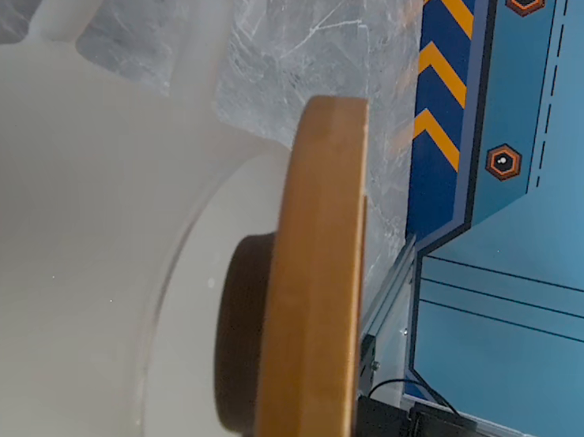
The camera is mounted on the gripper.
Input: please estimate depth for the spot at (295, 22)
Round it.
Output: 12 inches
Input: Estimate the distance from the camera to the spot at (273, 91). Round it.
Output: 12 inches
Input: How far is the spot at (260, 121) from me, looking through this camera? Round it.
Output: 11 inches
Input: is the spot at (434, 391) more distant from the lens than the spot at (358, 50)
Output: yes
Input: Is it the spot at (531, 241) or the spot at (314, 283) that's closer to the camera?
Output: the spot at (314, 283)
